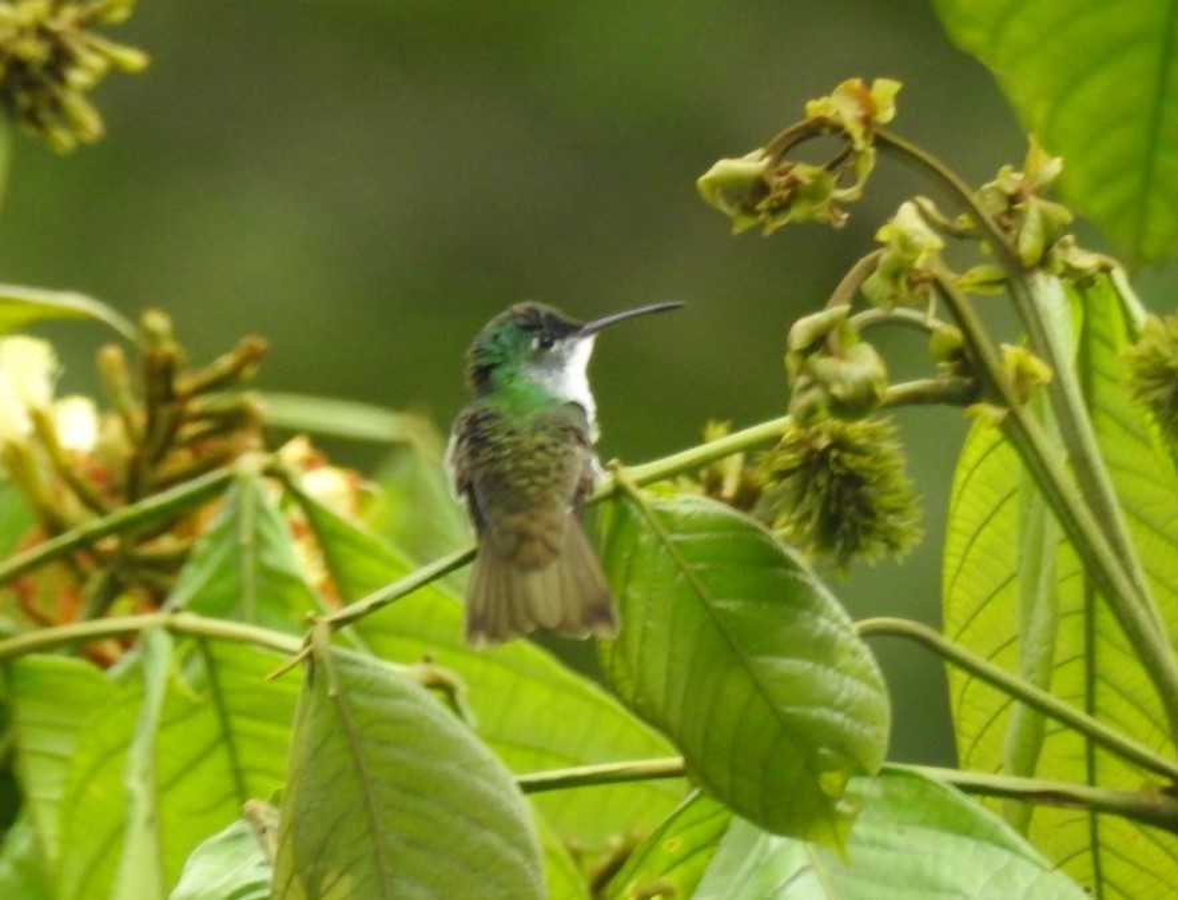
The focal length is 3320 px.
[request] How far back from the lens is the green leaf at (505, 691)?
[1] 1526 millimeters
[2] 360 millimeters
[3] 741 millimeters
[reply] 3
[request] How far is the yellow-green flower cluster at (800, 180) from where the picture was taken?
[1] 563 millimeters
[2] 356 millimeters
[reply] 1
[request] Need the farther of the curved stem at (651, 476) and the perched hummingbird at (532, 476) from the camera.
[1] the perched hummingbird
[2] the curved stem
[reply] 1
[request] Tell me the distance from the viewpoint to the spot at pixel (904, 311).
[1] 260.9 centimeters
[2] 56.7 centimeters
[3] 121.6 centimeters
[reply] 2
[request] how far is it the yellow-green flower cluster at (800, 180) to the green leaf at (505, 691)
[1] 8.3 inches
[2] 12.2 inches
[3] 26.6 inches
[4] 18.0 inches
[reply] 1
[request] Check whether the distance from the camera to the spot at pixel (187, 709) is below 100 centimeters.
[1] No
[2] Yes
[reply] 2
